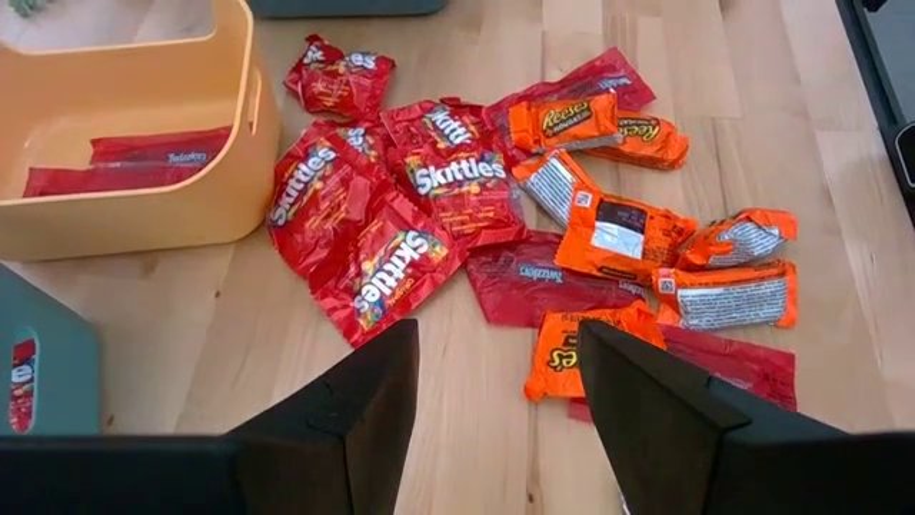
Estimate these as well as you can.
Hooking the orange packet located at (745, 295) and towing it rightward across the picture would take it which way, toward the centre or away from the centre? -> Away from the centre.
Pulling the orange bin located at (189, 85) to centre it in the picture: is the trailing edge its left or right side? -> Left.
